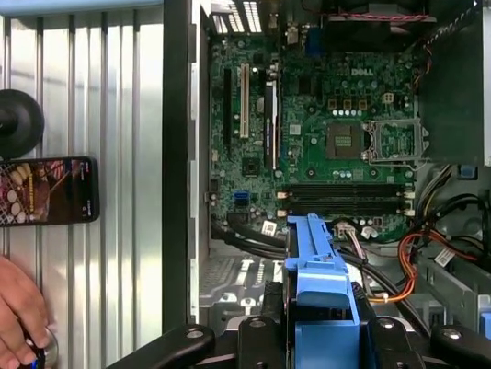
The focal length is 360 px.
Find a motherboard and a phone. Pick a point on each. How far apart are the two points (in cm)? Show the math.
Motherboard: at (316, 133), depth ≈ 43.4 cm
Phone: at (55, 190), depth ≈ 43.0 cm
Offset across the image ≈ 31.9 cm
Depth offset = 43.4 - 43.0 = 0.4 cm
Distance = sqrt(offset across the image^2 + depth offset^2) = sqrt(31.9^2 + 0.4^2) = 31.9 cm
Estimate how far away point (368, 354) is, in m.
0.103
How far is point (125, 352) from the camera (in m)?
0.439
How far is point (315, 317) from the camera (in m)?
0.117
